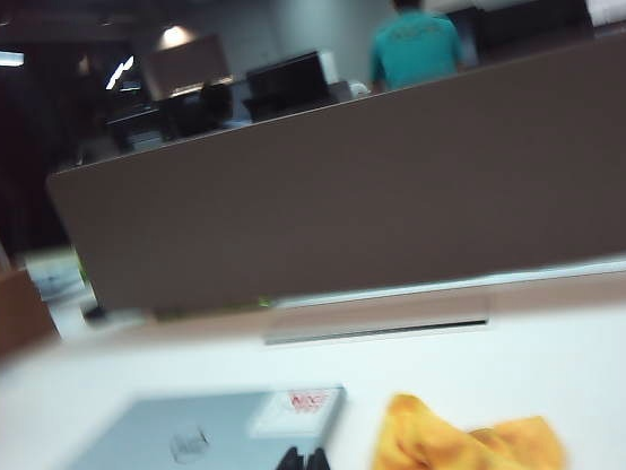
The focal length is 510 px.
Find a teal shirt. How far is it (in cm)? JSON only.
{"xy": [415, 50], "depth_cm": 287.1}
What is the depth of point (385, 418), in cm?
57.1
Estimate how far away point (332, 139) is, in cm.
81.3
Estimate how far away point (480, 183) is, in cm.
79.2
